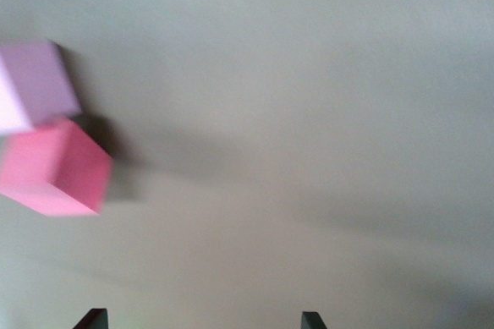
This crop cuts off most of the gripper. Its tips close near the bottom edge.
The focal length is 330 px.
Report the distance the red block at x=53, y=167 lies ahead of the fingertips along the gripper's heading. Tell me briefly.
Roughly 3.9 inches ahead of the tips.
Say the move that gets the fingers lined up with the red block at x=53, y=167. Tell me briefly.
Jog 4.9 inches left and 3.3 inches up.
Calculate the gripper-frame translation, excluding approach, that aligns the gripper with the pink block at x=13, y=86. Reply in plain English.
Needs 5.7 inches left and 5.6 inches up to point at the pink block at x=13, y=86.
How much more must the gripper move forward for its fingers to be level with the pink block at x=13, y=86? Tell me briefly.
The pink block at x=13, y=86: 3.4 inches.
